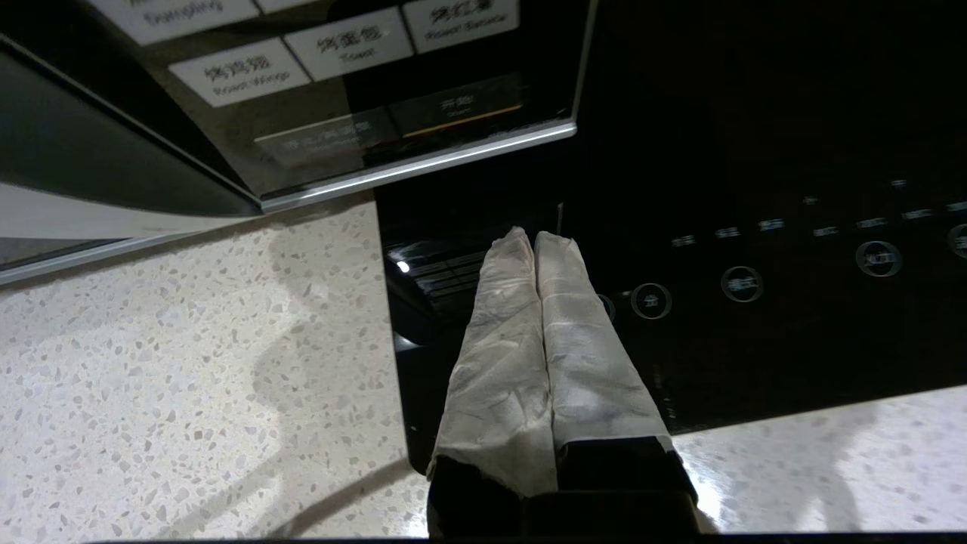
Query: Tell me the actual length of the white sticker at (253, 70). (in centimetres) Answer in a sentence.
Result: The overall length of the white sticker at (253, 70) works out to 2.2 cm.
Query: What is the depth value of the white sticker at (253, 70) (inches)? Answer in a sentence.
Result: The distance between the lens and the white sticker at (253, 70) is 3.8 in.
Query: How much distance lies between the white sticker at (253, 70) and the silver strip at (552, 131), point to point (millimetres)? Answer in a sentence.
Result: The 3D distance between the white sticker at (253, 70) and the silver strip at (552, 131) comes to 87 mm.
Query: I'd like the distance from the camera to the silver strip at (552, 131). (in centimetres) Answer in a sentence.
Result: Seen from the camera, the silver strip at (552, 131) lies at a depth of 15.2 cm.
